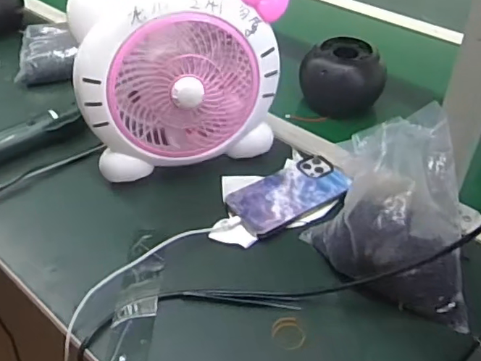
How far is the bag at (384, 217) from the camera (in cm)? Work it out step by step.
Opposite edges: (436, 101), (436, 322)
Real span across the line of sight ≈ 23.9 cm
Span in pixels = 322 - 101 = 221 px
Focal length ≈ 530 px
Distance = focal length · real span / span in pixels = 530 · 23.9 / 221 = 57.3 cm
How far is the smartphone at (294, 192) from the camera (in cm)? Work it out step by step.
Opposite edges: (240, 223), (340, 171)
Real span across the line of sight ≈ 14.6 cm
Span in pixels = √((340 - 240)² + (223 - 171)²) = 113 px
Distance = focal length · real span / span in pixels = 530 · 14.6 / 113 = 68.5 cm
